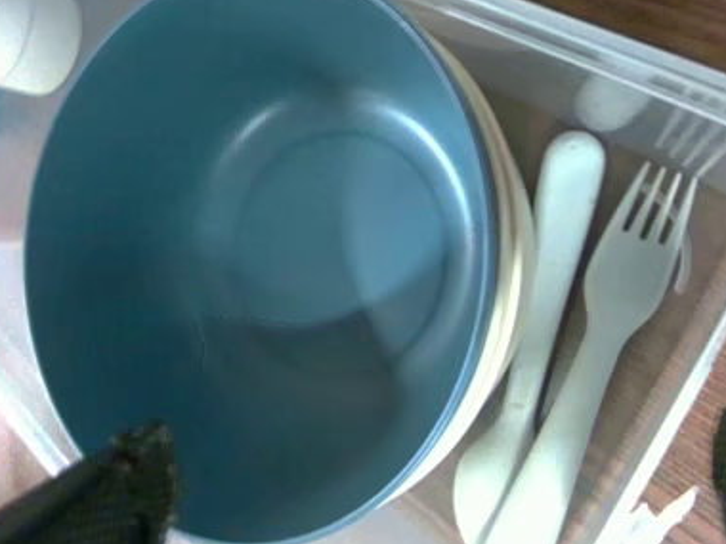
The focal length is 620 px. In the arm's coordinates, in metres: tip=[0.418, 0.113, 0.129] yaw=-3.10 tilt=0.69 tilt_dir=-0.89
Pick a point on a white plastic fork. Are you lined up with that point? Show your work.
White plastic fork: pixel (631, 266)
Where the gripper would land if lowered vertically: (603, 362)
Gap right in the picture ≈ 0.010 m
Gap up in the picture ≈ 0.034 m
Picture right, in the arm's axes = (cos(yaw), sin(yaw)) = (cos(-3.10), sin(-3.10)) = (-0.999, -0.042)
Picture up, in the arm's axes = (-sin(yaw), cos(yaw)) = (0.042, -0.999)
Move = gap right × picture right + gap up × picture up = 0.010 × (-0.999, -0.042) + 0.034 × (0.042, -0.999) = (-0.009, -0.034) m
Goal = tip + move = (0.418, 0.113) + (-0.009, -0.034) = (0.409, 0.079) m
Distance to move = √((-0.009)² + (-0.034)²) = 0.035 m
Lined up (within 0.02 m)? 0.035 ≥ 0.02, so no
